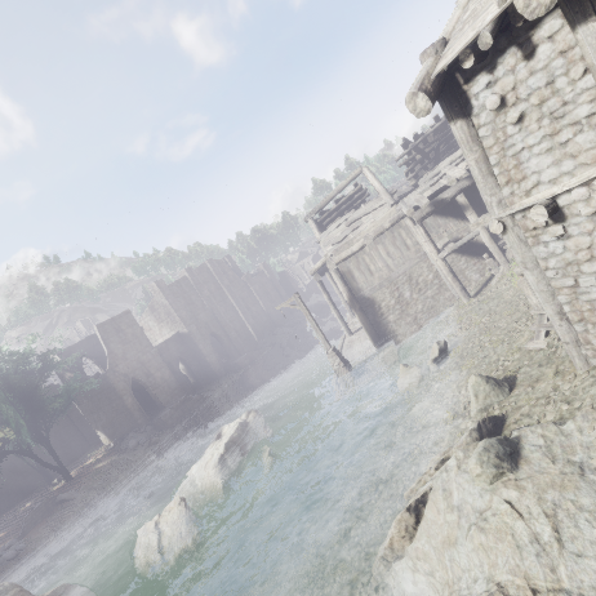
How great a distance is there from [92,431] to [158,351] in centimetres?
1453

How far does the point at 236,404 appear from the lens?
3452cm

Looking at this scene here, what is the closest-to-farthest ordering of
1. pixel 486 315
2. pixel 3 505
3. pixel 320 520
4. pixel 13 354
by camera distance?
1. pixel 320 520
2. pixel 486 315
3. pixel 13 354
4. pixel 3 505

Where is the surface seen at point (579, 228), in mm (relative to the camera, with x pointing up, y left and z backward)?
(1180, -4809, -7031)

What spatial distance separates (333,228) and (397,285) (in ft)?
17.1

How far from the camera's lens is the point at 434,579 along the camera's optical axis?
273 inches

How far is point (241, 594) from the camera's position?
1143cm

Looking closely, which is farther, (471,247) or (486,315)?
(471,247)

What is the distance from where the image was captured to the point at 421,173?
2845 centimetres

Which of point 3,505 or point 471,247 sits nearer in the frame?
point 471,247

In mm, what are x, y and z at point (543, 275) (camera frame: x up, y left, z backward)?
(442, -4787, -8043)

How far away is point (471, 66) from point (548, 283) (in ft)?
14.0

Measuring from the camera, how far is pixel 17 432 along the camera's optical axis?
30606 mm

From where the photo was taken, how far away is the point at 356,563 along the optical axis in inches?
366

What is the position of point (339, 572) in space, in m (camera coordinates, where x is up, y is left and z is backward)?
(-6.21, -0.95, -9.45)

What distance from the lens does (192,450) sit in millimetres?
28527

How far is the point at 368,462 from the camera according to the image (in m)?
13.1

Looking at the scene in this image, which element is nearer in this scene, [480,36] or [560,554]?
[560,554]

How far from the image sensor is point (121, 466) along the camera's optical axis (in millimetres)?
30885

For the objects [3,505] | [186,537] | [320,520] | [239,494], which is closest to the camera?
[320,520]

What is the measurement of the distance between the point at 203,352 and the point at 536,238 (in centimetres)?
4097

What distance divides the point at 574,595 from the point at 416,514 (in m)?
3.08

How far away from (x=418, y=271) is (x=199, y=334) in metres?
29.8
